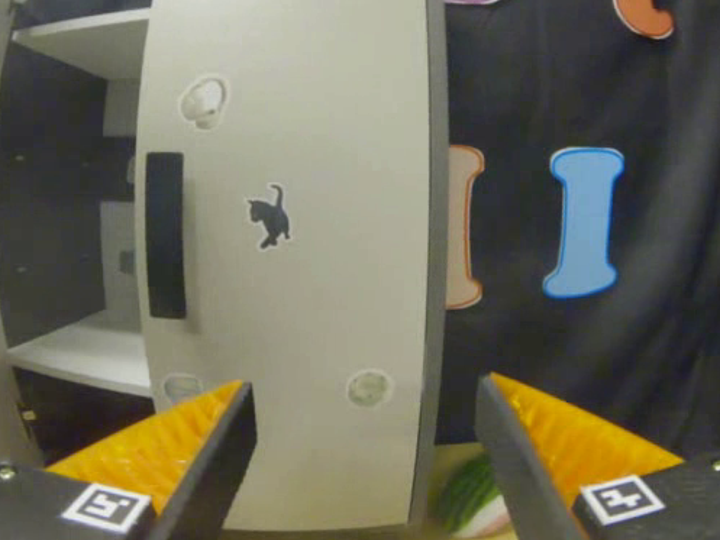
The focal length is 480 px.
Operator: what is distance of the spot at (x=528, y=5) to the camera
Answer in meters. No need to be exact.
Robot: around 0.68 m
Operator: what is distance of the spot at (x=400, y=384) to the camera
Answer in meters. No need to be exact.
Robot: around 0.44 m
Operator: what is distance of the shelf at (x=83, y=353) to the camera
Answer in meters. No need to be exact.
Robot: around 0.55 m
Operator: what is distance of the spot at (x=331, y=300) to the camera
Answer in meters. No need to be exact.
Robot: around 0.41 m
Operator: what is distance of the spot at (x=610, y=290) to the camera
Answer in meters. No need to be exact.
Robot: around 0.85 m
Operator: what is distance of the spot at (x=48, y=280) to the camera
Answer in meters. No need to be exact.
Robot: around 0.57 m
